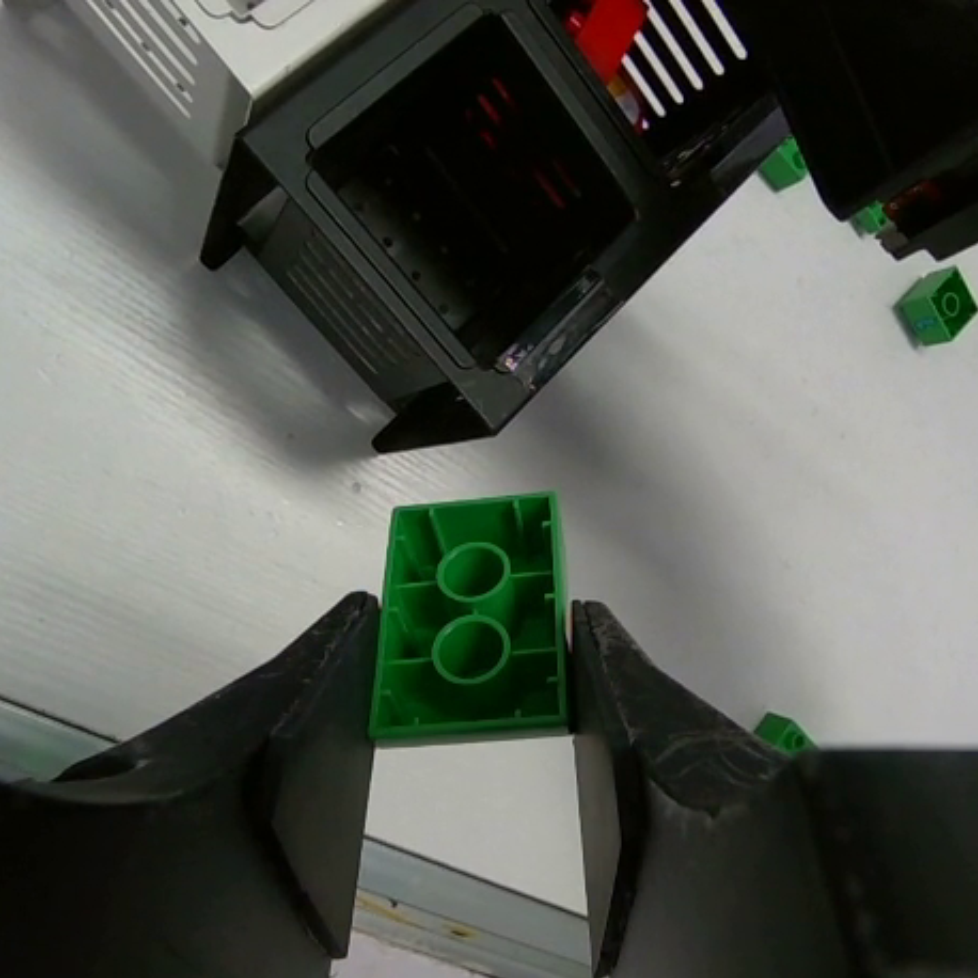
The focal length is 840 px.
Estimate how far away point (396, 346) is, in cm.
27.5
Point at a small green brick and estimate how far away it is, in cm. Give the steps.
Location: (938, 304)
Edge pixels: (908, 327), (968, 289)
Size in the image = √((968 - 908)² + (327 - 289)²) = 71 px
True size ≈ 4.1 cm
Distance = focal length × true size / size in the image = 840 × 4.1 / 71 = 48.5 cm
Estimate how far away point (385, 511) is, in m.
0.369
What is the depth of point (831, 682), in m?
0.477
